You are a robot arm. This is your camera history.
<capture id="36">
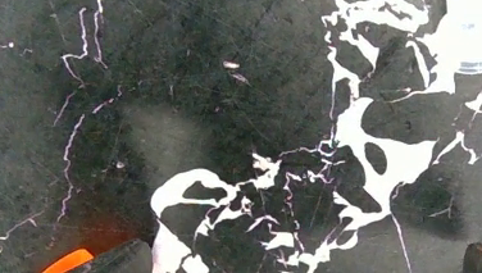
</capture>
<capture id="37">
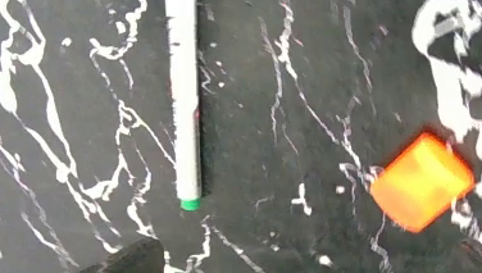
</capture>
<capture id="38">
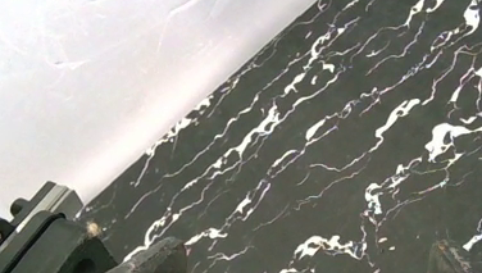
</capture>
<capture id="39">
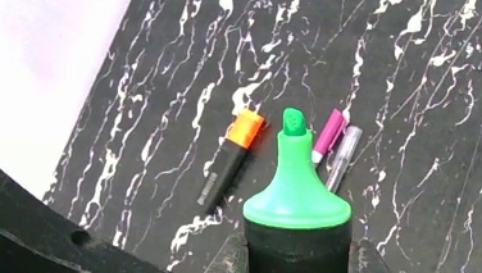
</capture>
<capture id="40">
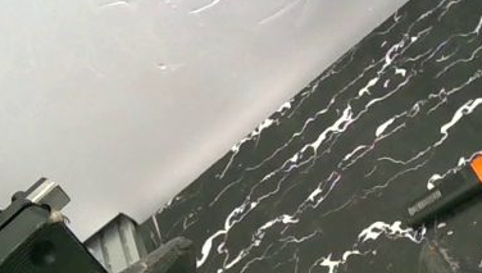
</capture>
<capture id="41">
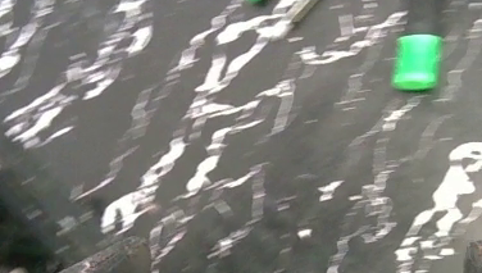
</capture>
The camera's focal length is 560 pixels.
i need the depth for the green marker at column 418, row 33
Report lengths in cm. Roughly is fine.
approximately 39 centimeters
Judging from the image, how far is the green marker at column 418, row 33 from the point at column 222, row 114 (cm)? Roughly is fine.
approximately 16 centimeters
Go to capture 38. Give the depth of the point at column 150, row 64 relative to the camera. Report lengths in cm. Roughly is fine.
approximately 64 centimeters
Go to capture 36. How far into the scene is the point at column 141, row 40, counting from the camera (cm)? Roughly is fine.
approximately 13 centimeters
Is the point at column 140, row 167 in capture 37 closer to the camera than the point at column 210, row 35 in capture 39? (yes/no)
yes
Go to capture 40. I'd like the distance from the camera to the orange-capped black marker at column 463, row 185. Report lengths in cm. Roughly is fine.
approximately 45 centimeters
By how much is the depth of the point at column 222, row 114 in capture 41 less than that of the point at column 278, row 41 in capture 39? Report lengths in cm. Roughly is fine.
14 centimeters
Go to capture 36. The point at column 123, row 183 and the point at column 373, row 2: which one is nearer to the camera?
the point at column 373, row 2
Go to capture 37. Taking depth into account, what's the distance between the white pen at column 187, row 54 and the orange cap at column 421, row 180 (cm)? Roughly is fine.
approximately 10 centimeters
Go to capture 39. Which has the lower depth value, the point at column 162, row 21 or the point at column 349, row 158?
the point at column 349, row 158
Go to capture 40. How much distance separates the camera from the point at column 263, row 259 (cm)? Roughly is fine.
approximately 56 centimeters
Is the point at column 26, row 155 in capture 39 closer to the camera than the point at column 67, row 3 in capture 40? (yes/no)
no
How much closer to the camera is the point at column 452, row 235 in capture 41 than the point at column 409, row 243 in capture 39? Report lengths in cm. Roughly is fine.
7 centimeters
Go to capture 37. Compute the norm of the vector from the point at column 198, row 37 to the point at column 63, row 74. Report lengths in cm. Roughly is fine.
approximately 8 centimeters
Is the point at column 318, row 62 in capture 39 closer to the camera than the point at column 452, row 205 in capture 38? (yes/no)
no
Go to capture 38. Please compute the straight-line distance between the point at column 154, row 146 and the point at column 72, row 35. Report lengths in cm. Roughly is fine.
approximately 14 centimeters
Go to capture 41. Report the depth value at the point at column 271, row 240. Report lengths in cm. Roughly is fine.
approximately 39 centimeters
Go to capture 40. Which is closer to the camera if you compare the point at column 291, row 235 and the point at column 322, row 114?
the point at column 291, row 235
